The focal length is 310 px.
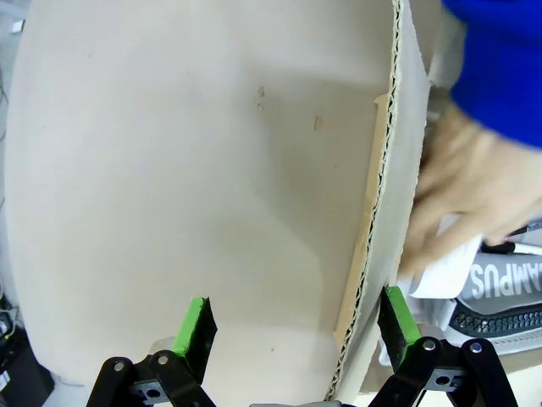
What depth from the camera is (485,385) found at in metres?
0.065

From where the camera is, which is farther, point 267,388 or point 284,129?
point 267,388

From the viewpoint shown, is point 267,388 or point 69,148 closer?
point 69,148

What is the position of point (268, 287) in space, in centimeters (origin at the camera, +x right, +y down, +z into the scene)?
(-0.2, 8.1, 30.8)

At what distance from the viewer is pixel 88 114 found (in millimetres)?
270

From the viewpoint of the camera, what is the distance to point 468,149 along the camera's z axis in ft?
0.514

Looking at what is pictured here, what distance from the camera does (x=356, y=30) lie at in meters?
0.250

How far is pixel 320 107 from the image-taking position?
0.268 m

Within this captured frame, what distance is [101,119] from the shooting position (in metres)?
0.271

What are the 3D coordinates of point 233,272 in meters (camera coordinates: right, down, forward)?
(-0.038, 0.065, 0.305)

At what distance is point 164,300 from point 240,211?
0.133 meters

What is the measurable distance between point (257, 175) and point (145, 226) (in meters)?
0.127

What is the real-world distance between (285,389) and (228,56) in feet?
1.251

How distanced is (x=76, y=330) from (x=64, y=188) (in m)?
0.191

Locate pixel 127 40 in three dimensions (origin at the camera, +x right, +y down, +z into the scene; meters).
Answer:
(-0.144, -0.168, 0.253)

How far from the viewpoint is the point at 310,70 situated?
0.260 metres

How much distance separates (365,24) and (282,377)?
40.0 centimetres

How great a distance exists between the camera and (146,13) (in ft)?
0.811

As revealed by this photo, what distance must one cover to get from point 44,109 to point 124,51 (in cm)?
12.0

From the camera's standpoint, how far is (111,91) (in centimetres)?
26.5
